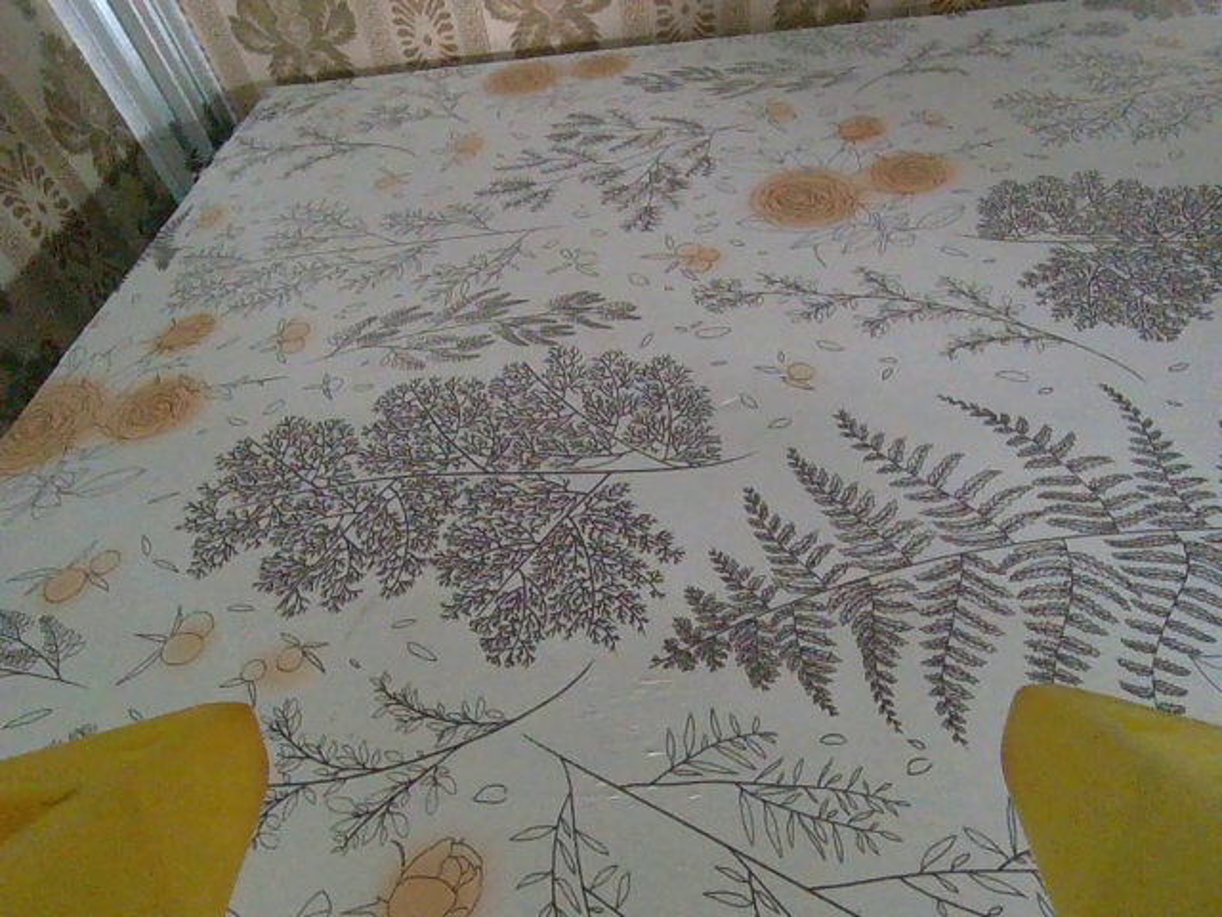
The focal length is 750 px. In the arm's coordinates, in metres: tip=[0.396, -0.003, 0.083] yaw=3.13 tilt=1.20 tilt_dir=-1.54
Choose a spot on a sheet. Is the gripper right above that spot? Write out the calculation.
Sheet: at (631, 444)
Where the gripper would land: (671, 870)
Gap right in the picture ≈ -0.005 m
Gap up in the picture ≈ 0.109 m
Picture right, in the arm's axes = (cos(yaw), sin(yaw)) = (cos(3.13), sin(3.13)) = (-1.000, 0.012)
Picture up, in the arm's axes = (-sin(yaw), cos(yaw)) = (-0.012, -1.000)
Move = gap right · picture right + gap up · picture up = -0.005 · (-1.000, 0.012) + 0.109 · (-0.012, -1.000) = (0.004, -0.109) m
Goal = tip + move = (0.396, -0.003) + (0.004, -0.109) = (0.400, -0.112) m
Distance to move = √(0.004² + (-0.109)²) = 0.109 m
Lined up (within 0.02 m)? 0.109 ≥ 0.02, so no
